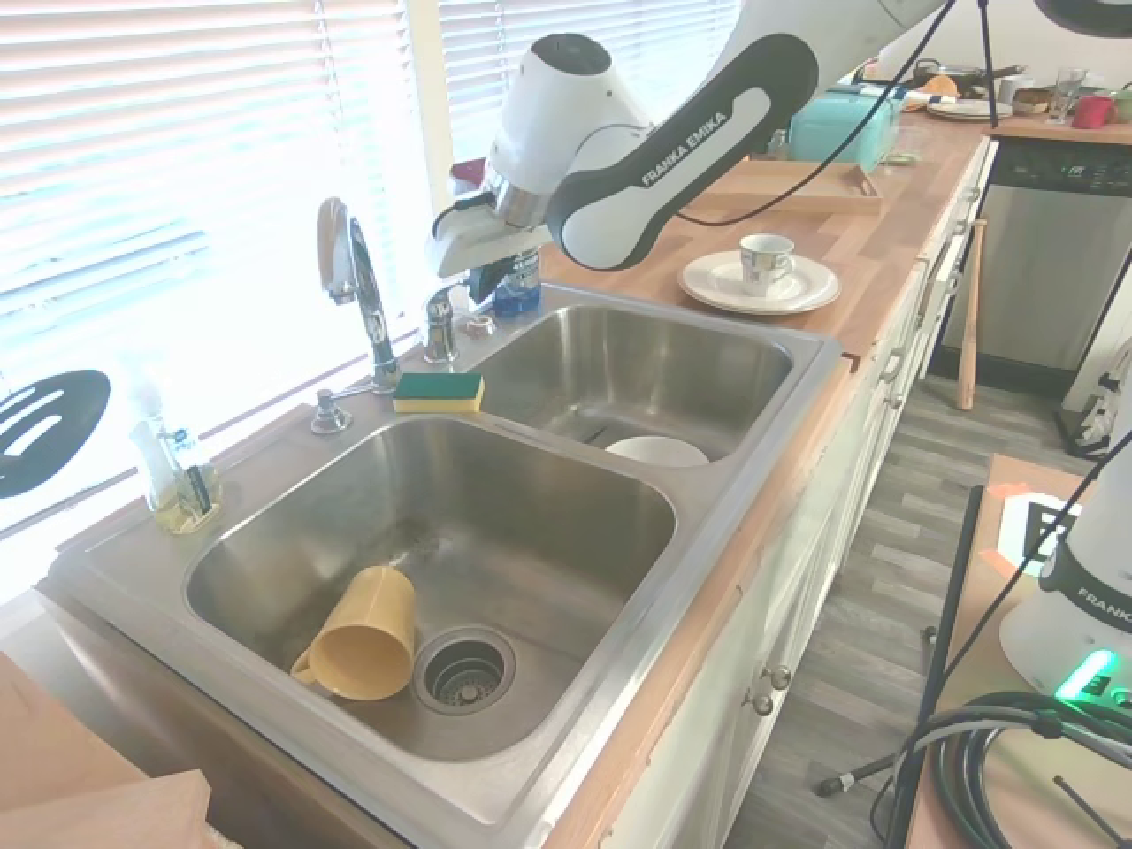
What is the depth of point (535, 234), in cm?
80.5
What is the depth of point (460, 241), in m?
0.723
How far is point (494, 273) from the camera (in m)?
0.838
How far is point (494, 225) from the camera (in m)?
0.736
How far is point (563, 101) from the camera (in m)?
0.613
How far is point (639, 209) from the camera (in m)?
0.589
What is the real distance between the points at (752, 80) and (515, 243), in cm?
34.8
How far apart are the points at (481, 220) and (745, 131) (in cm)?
29.3
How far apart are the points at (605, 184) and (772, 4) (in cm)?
17.4
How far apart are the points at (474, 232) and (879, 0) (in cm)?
40.6
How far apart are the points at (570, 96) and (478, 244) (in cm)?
19.6
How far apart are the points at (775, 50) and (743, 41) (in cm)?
3.0
